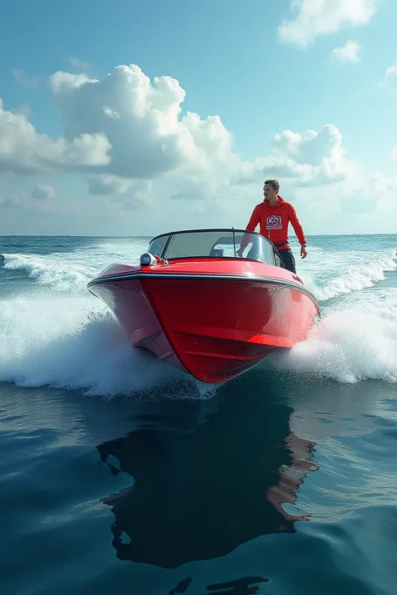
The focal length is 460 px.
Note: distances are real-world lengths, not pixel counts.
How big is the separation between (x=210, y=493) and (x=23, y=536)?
1.09 metres

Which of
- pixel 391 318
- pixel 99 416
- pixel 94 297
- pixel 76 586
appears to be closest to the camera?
pixel 76 586

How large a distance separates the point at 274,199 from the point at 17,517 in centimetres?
528

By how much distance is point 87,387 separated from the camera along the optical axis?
530cm

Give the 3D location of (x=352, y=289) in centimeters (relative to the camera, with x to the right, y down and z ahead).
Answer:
(432, -21, 1292)

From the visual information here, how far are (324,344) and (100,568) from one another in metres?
4.44

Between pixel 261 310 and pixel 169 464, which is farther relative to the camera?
pixel 261 310

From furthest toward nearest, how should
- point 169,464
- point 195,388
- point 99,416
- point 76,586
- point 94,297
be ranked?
point 94,297 → point 195,388 → point 99,416 → point 169,464 → point 76,586

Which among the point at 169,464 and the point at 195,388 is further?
the point at 195,388

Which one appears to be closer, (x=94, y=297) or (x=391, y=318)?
(x=391, y=318)

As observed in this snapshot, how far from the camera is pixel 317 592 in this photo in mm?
1935

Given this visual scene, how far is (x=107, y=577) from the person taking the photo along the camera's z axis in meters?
2.05

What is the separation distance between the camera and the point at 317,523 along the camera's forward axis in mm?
2488

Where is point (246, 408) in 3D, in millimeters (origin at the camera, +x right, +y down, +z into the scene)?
(479, 1107, 4566)

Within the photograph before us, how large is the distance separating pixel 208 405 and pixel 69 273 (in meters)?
10.3

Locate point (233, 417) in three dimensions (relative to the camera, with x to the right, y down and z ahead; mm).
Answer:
(328, 1129, 4328)

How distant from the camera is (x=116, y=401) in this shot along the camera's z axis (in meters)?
4.80

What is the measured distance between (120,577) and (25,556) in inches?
19.8

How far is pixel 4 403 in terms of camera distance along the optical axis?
4.65 m

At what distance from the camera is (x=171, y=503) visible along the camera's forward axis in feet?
8.99

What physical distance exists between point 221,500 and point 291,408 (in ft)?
6.39

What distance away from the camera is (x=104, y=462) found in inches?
130

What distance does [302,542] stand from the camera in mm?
2305
